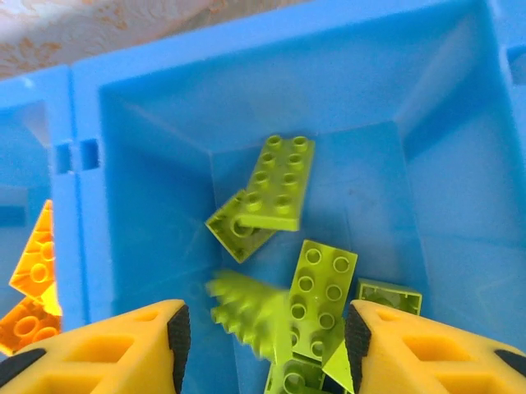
- Any idea how wide one of the green bricks is?
- My estimate is 31 mm.
